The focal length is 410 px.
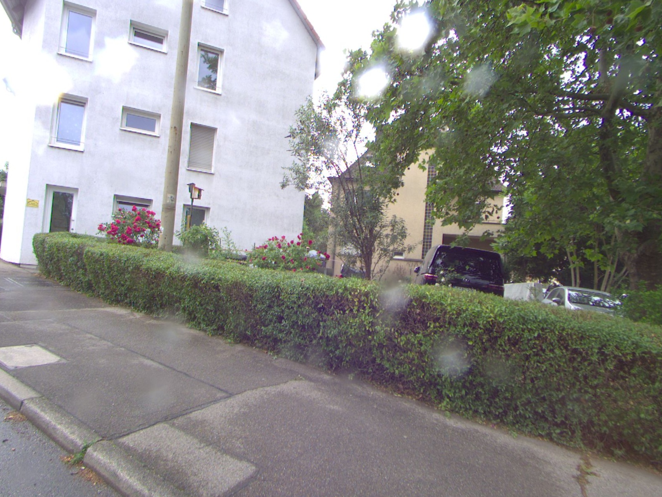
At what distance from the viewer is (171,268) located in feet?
21.1

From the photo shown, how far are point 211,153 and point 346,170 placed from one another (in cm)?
912

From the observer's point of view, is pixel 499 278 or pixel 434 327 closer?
pixel 434 327

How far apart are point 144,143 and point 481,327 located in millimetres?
12698

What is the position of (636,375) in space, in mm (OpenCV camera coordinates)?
(2346, 938, 3199)

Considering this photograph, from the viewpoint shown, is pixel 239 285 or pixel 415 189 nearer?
pixel 239 285

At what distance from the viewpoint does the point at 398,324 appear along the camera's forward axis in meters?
4.17

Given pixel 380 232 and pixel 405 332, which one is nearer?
pixel 405 332

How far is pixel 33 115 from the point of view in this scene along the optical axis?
473 inches

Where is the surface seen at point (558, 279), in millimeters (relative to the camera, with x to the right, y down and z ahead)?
(12354, 1651, 22657)

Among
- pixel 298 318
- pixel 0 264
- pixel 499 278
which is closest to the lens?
pixel 298 318

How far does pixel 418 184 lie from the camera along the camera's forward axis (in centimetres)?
2674

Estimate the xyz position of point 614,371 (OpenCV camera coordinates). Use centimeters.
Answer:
(220, 92, 324)

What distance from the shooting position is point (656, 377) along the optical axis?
322cm

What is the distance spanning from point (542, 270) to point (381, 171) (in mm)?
19648

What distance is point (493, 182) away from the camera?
8035 millimetres

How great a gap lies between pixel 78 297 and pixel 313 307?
5.71 m

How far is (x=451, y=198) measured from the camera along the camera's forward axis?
10171mm

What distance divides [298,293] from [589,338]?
2927 mm

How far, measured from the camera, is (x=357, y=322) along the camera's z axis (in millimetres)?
4435

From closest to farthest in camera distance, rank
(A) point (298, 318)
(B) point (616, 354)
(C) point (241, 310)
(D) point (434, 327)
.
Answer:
(B) point (616, 354) → (D) point (434, 327) → (A) point (298, 318) → (C) point (241, 310)

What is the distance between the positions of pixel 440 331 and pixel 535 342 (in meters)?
0.80

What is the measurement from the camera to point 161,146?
13441mm
